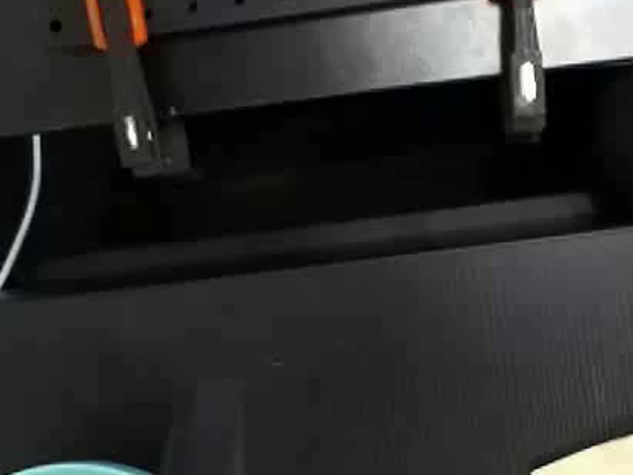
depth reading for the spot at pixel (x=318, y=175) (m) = 1.49
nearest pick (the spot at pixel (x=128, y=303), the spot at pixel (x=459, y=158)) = spot at pixel (x=128, y=303)
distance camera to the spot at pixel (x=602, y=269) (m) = 0.58
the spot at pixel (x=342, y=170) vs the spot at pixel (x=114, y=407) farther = spot at pixel (x=342, y=170)
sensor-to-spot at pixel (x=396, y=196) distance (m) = 1.48
